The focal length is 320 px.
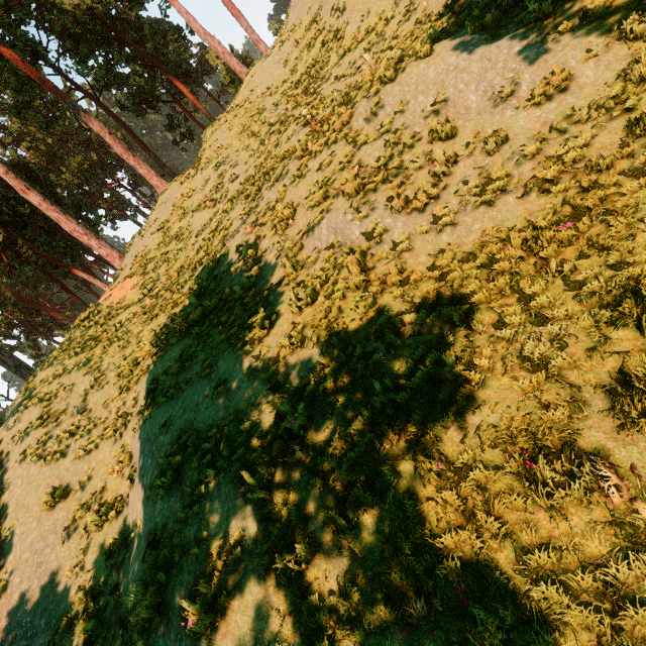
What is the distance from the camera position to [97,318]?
627 inches

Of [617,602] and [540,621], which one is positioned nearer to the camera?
[617,602]

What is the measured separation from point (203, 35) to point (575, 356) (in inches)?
1313

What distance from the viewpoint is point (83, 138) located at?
1880 inches

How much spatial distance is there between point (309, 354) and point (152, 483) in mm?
4686

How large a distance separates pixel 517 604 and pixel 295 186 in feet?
35.8

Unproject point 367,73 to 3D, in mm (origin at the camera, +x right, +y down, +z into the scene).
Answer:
(1444, -8030, 10383)

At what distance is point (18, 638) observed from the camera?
8008mm

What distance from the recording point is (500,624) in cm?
309

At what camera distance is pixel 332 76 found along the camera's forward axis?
15484mm

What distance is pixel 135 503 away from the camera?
798cm

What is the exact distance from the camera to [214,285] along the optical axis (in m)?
11.3

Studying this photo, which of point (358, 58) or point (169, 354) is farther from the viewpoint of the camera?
point (358, 58)

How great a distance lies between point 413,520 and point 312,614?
177 cm

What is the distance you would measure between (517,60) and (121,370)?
14968 mm

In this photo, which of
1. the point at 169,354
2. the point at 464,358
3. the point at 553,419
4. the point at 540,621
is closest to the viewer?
the point at 540,621

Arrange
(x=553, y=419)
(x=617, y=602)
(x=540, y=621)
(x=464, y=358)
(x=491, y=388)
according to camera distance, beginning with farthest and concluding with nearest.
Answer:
(x=464, y=358) > (x=491, y=388) > (x=553, y=419) > (x=540, y=621) > (x=617, y=602)

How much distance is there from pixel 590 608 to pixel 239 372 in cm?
641

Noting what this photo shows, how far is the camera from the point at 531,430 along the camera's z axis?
12.9ft

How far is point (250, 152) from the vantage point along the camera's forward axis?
16.8m

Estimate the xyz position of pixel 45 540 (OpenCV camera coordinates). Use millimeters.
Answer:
(-7895, 6198, 9203)

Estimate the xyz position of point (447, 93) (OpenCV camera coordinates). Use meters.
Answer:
(3.08, -5.67, 7.98)

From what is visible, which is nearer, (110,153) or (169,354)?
(169,354)
